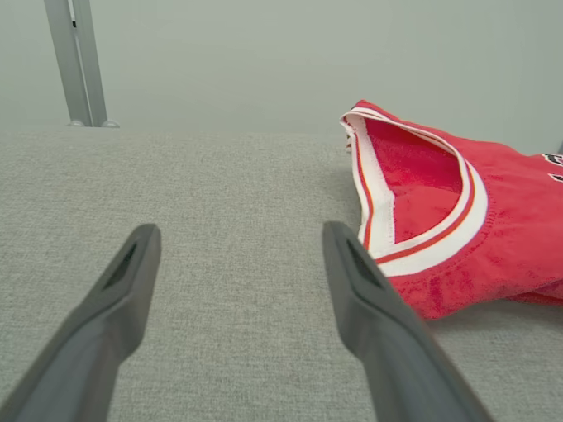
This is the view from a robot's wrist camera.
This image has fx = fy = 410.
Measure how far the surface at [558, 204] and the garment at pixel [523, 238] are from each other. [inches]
2.2 inches
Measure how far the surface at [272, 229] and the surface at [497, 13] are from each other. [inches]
26.5 inches
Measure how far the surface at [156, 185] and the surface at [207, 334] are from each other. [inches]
6.2 inches
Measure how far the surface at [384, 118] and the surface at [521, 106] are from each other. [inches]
26.2 inches
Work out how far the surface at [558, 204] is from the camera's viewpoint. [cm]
27.6 centimetres
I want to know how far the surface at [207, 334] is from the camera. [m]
0.220 metres
